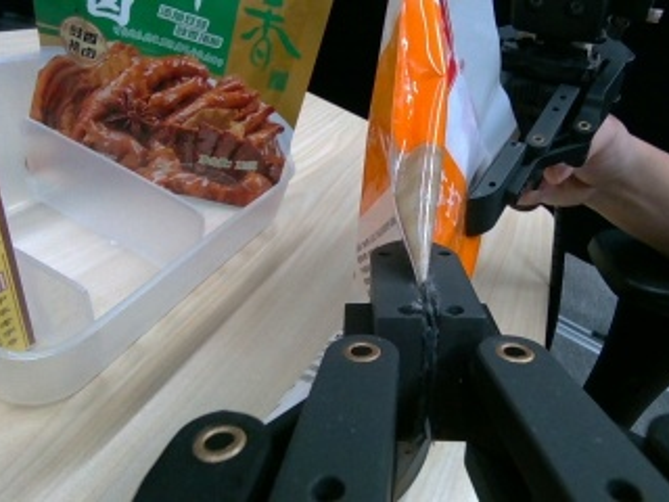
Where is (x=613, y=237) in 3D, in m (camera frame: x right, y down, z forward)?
(0.242, -0.012, 0.374)

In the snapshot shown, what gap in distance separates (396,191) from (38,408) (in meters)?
0.21

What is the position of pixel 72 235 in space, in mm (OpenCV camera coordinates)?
(-166, -10, 301)

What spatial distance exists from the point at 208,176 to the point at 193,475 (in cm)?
30.6

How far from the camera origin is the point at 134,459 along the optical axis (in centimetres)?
21.1

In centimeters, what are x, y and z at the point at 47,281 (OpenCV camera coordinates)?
(-12.3, 1.3, 20.4)

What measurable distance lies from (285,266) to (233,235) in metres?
0.05

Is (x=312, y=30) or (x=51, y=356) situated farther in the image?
(x=312, y=30)

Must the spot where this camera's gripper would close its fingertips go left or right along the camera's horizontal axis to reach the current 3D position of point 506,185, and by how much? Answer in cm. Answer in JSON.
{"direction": "right", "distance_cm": 5.4}

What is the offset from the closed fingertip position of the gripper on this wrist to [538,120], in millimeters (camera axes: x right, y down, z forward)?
(76, -68, 92)

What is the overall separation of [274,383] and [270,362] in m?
0.01

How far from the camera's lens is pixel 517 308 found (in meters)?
0.37

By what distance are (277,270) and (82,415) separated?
14.5cm

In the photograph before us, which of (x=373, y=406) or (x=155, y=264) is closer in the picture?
(x=373, y=406)

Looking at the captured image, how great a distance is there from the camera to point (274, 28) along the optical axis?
29.1 centimetres

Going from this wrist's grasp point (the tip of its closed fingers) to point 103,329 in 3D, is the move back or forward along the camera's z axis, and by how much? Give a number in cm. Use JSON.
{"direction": "forward", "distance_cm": 9.3}

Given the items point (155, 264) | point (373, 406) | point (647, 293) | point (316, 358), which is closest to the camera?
point (373, 406)

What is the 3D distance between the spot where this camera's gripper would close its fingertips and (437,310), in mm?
30

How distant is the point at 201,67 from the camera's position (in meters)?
0.29

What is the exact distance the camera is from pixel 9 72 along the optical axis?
27.0 centimetres

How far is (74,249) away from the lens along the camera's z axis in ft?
0.96

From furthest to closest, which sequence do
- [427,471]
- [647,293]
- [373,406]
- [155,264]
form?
[647,293] → [155,264] → [427,471] → [373,406]

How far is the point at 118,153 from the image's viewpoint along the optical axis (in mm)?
311

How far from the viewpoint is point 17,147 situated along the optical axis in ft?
0.96

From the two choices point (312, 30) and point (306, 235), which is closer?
point (312, 30)

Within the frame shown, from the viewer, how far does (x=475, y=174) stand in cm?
18.3

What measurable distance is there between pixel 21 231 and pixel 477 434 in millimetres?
308
